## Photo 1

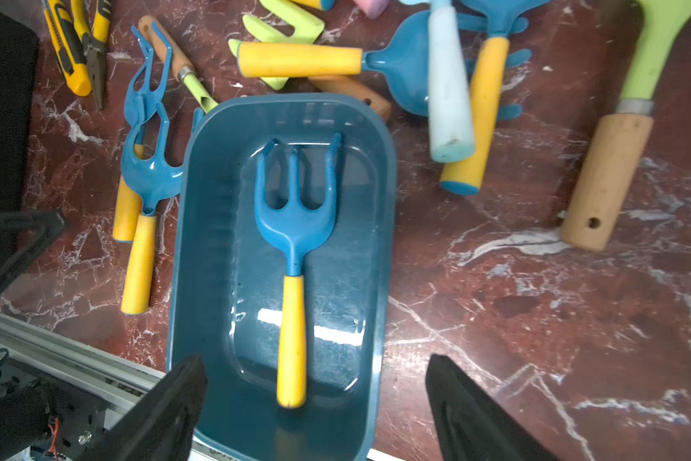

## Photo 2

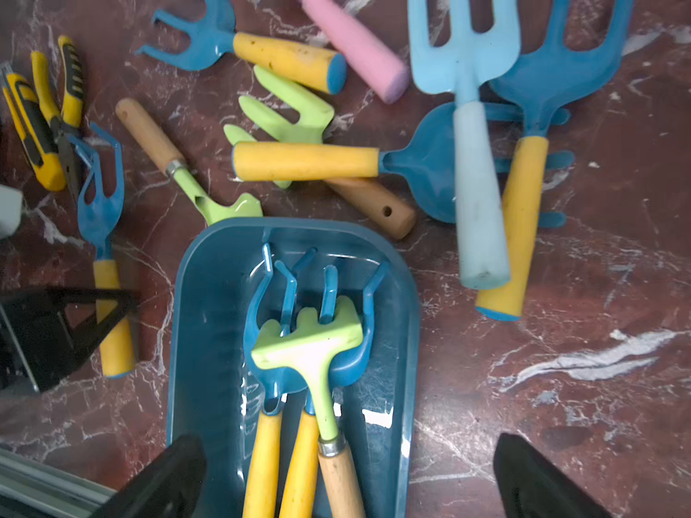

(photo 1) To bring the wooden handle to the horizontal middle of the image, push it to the left.
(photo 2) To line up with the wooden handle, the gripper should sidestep left.
